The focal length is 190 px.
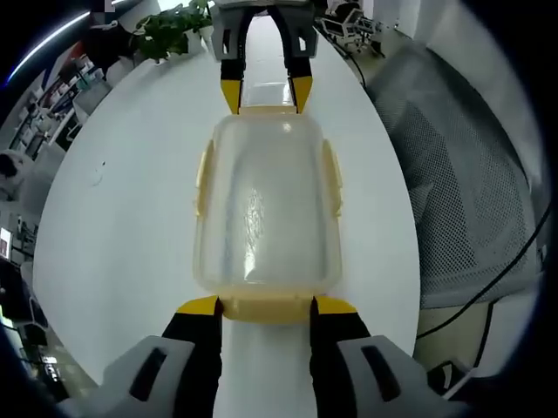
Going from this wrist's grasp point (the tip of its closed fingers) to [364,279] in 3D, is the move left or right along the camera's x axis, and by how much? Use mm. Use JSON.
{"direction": "right", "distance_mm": 96}

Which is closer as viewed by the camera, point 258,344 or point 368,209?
point 258,344

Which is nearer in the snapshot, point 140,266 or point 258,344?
point 258,344

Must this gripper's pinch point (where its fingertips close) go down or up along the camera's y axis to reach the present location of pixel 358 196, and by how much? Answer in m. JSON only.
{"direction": "up", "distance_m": 0.068}

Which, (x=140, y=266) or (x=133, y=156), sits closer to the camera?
(x=140, y=266)

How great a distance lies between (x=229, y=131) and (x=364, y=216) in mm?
174

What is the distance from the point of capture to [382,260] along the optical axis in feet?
0.570

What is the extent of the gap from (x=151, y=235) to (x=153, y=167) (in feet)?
0.405

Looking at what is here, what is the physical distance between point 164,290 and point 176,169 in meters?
0.175

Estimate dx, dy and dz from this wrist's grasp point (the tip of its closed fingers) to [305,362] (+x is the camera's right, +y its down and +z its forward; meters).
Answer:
(0.034, 0.105, 0.017)

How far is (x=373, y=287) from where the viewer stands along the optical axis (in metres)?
0.164

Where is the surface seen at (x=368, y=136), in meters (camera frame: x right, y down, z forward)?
(0.142, -0.115, 0.240)

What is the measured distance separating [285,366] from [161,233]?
219 mm

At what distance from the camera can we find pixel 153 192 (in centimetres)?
23.9

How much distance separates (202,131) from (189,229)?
170 millimetres

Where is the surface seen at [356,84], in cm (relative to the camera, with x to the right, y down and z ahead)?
(17.5, -27.2, 30.1)

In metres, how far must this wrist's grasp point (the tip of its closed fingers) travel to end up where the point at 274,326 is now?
0.075

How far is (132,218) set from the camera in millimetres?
227

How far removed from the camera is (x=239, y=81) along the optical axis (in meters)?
0.146

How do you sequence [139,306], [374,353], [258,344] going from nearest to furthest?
[374,353] → [258,344] → [139,306]

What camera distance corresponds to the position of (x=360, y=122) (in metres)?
0.252

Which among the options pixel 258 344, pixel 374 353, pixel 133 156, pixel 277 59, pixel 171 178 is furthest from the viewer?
pixel 277 59

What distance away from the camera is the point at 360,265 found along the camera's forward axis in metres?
0.175

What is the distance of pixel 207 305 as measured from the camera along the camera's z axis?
0.093m

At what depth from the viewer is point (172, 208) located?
0.224 m

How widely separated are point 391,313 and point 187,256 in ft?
0.792

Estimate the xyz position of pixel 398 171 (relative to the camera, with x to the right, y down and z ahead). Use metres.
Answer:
(0.173, -0.055, 0.212)
